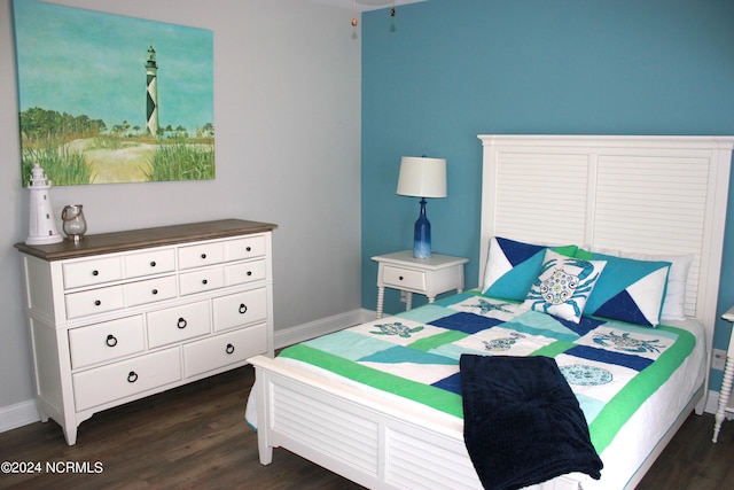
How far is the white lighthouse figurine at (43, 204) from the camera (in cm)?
305.7
